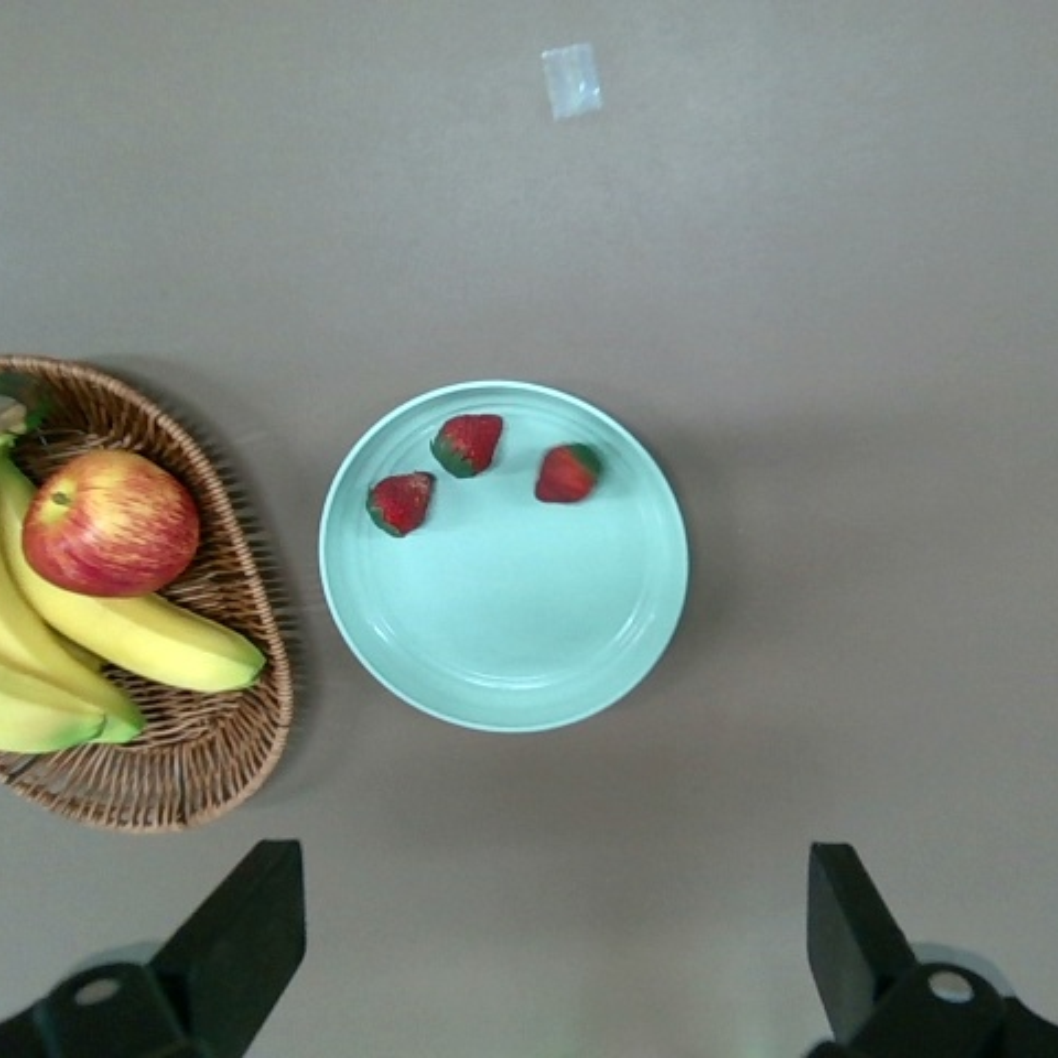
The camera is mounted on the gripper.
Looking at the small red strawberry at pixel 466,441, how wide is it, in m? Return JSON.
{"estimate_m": 0.032}
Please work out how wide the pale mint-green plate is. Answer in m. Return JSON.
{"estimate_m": 0.197}
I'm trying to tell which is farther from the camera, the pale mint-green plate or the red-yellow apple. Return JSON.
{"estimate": "pale mint-green plate"}
